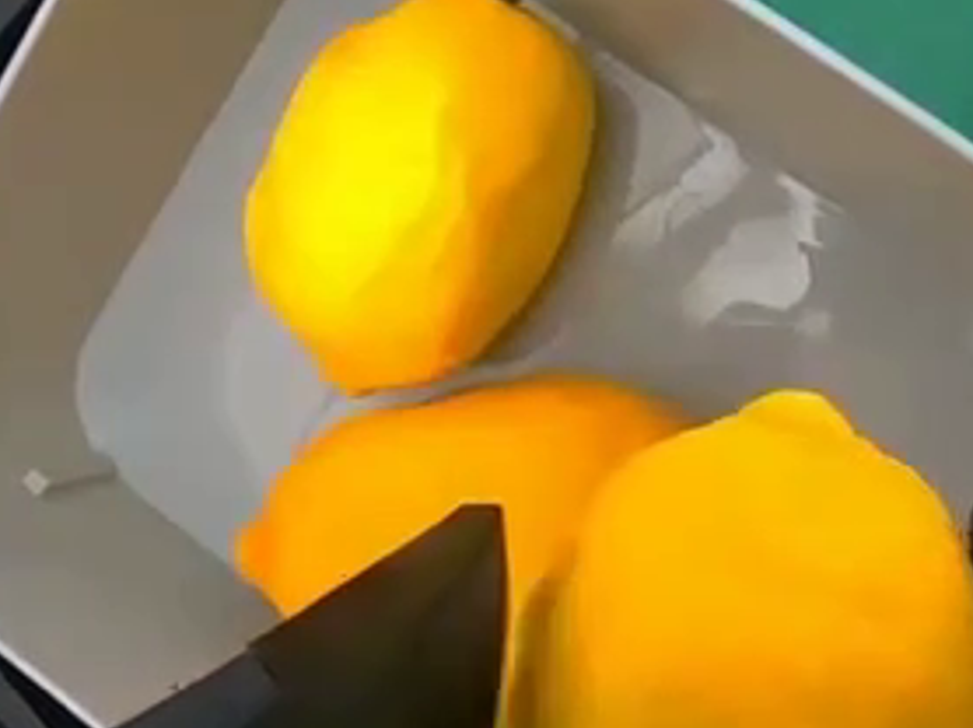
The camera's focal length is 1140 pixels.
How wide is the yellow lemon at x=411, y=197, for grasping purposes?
about 6.6 cm

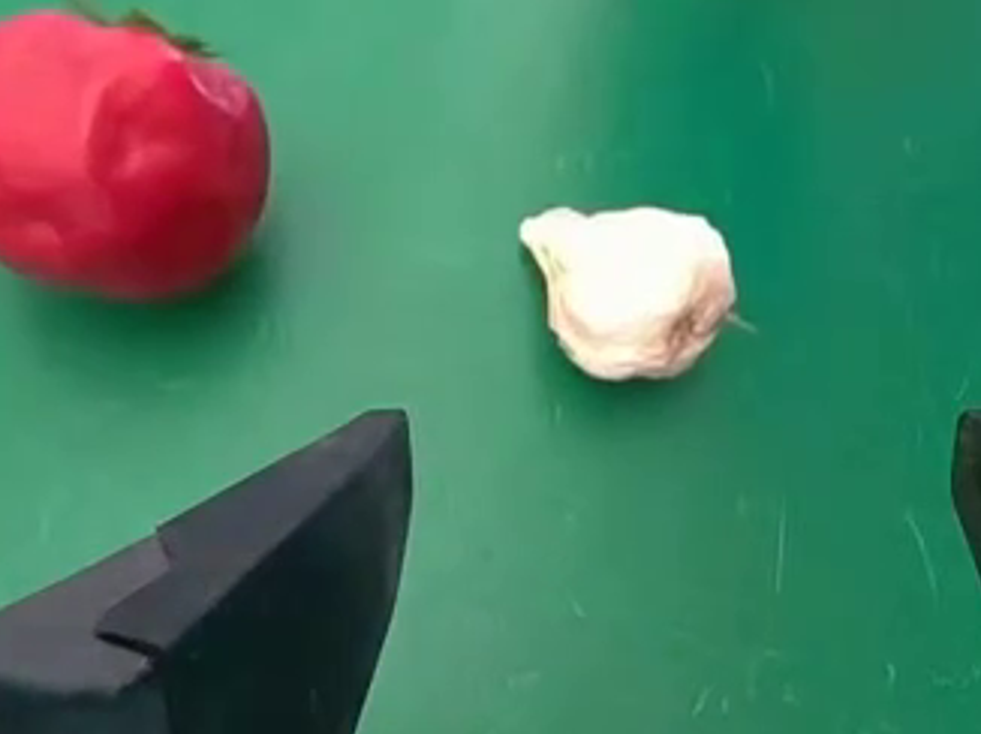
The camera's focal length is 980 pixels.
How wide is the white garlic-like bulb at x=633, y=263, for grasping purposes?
about 4.5 cm

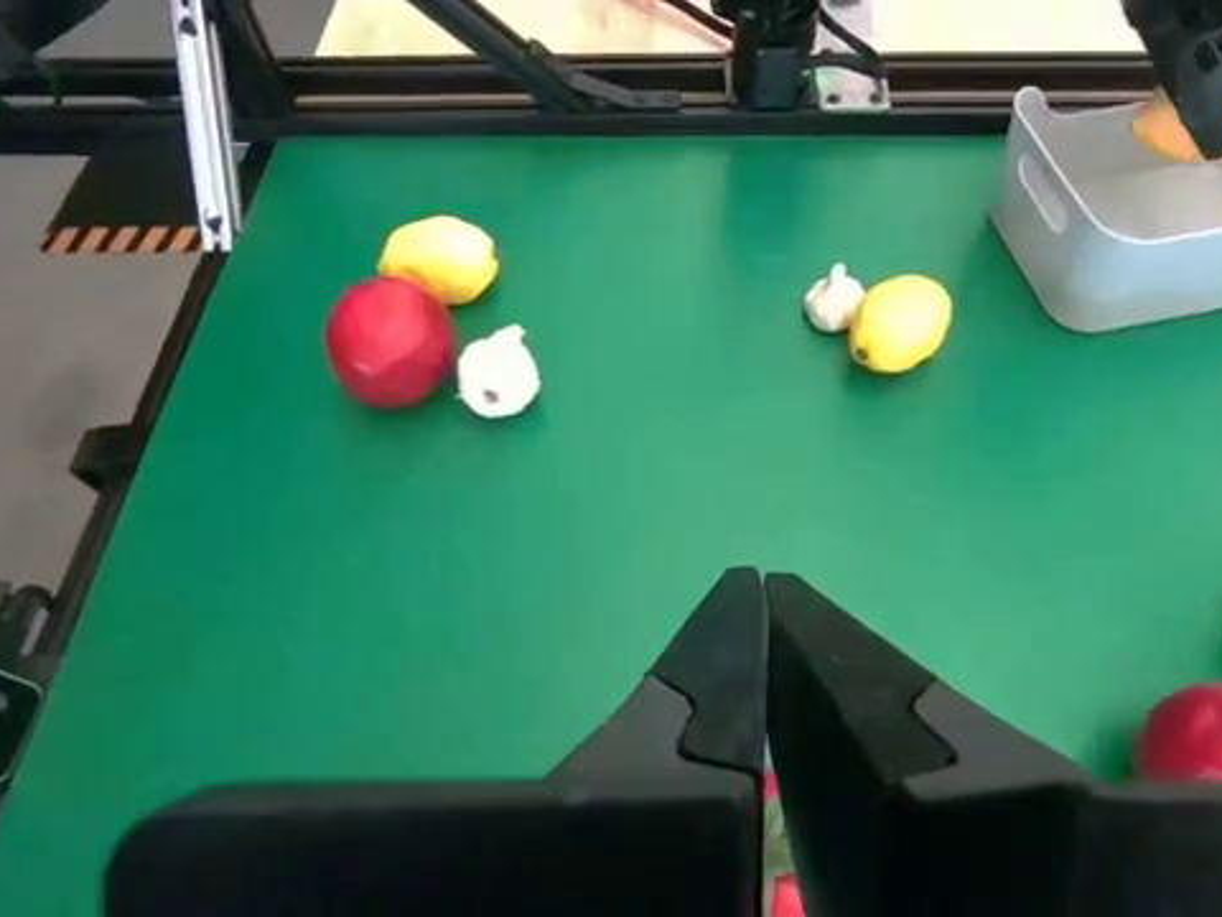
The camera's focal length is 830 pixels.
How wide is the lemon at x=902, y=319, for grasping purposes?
about 5.2 cm

